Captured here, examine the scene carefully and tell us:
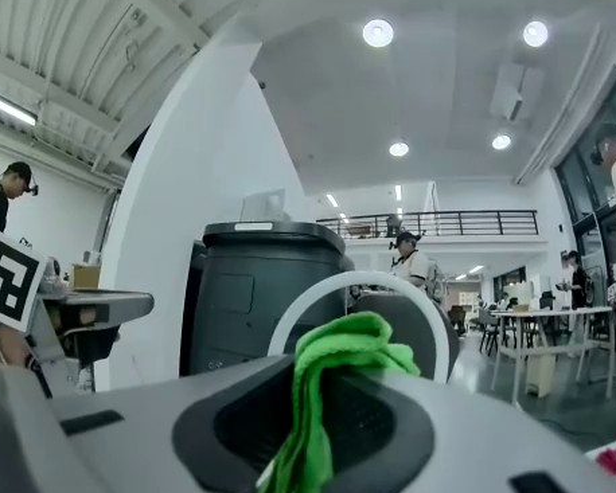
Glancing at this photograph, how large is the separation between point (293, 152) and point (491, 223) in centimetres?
575.9

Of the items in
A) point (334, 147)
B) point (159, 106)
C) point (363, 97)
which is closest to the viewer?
point (159, 106)

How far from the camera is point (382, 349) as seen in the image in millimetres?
84

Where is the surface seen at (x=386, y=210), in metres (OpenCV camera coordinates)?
(2.413, -1.138, 5.986)

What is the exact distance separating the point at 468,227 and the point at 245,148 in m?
5.630

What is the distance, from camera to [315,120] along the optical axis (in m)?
4.471

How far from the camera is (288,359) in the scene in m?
0.095

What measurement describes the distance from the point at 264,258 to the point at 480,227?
6142mm

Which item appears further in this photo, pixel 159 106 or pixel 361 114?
pixel 361 114

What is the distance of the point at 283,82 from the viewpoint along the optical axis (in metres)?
3.694

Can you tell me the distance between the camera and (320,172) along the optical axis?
19.673 feet

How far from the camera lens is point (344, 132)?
15.266ft

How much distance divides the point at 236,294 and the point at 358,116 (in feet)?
16.325

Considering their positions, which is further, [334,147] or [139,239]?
[334,147]

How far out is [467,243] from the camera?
4494 millimetres

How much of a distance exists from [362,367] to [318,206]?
659.7cm

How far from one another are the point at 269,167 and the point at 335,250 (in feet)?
7.624

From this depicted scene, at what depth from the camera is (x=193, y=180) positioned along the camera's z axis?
674 millimetres

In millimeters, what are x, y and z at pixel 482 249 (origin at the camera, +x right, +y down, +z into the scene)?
(4527, 10, 4320)

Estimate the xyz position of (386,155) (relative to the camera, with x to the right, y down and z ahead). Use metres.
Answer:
(2.092, -2.478, 5.031)

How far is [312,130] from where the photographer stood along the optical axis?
4772 mm

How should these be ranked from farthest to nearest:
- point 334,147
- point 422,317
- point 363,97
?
point 334,147
point 363,97
point 422,317

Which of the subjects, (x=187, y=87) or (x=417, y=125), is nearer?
(x=187, y=87)
